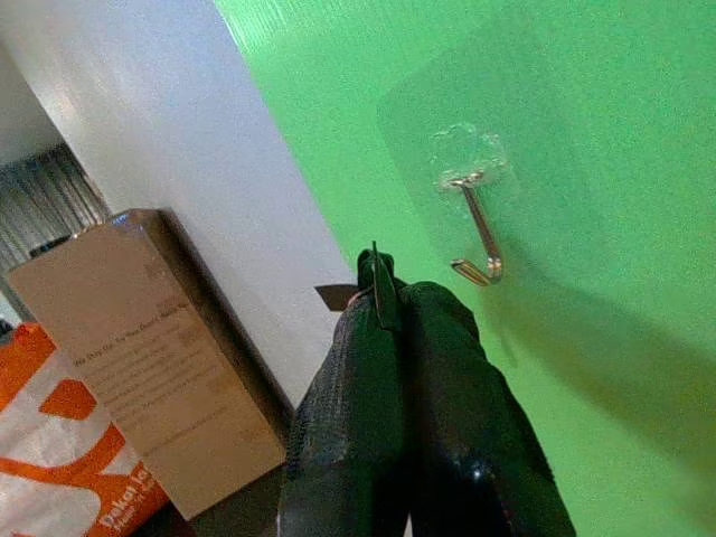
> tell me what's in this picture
a dark gripper reaches toward a bright green surface with a metal hook stuck on it by a clear patch, with a brown box and an orange and white bag off to the left.
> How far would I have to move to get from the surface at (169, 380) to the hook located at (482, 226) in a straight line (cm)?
Just about 54.8 centimetres.
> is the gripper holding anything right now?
no, the gripper doesn't seem to be holding anything.
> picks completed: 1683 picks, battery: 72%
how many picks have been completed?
1683 picks
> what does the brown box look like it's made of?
it looks like it's made of cardboard.
